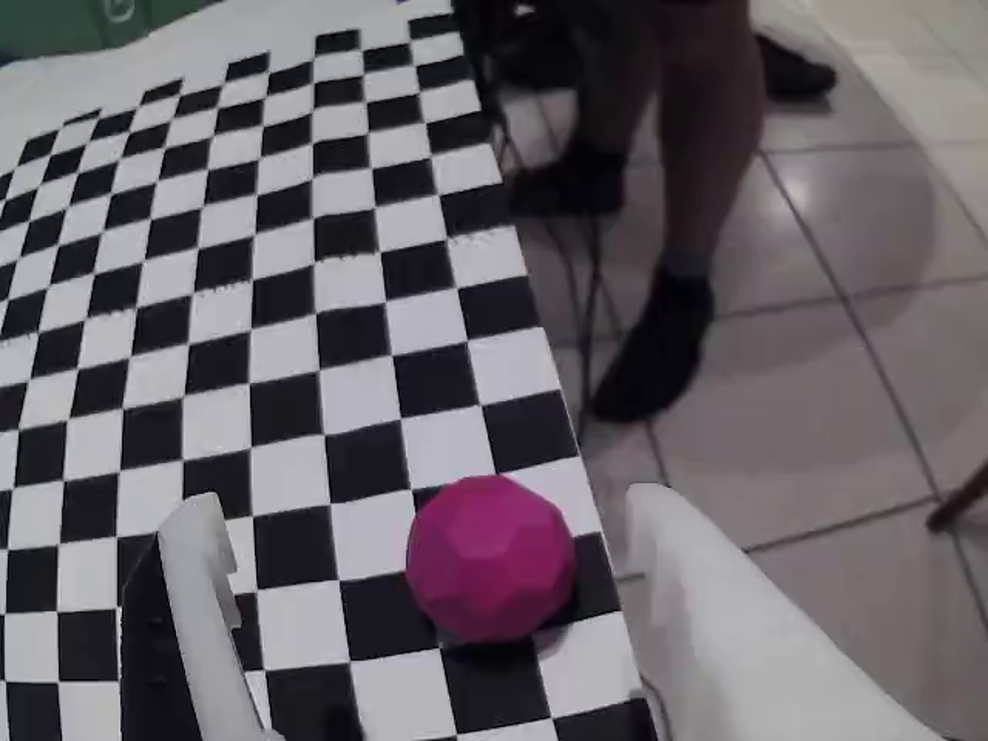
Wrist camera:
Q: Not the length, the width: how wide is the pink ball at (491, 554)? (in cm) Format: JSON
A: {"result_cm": 3.2}
